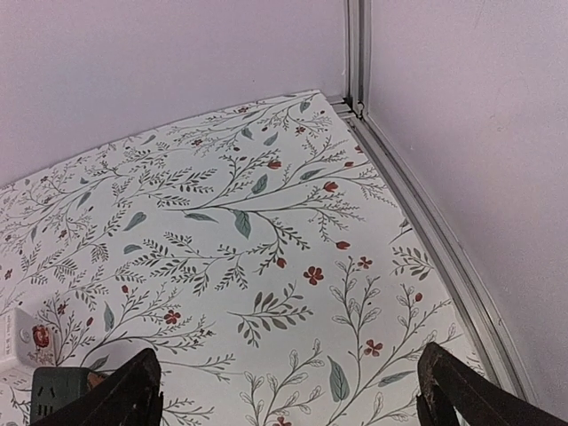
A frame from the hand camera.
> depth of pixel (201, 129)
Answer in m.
About 0.424m
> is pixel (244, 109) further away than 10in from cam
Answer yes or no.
Yes
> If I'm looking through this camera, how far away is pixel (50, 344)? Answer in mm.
About 212mm
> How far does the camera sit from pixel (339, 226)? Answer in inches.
About 11.2in
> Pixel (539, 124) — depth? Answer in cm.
About 15.5cm
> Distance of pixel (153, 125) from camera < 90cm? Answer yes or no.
Yes
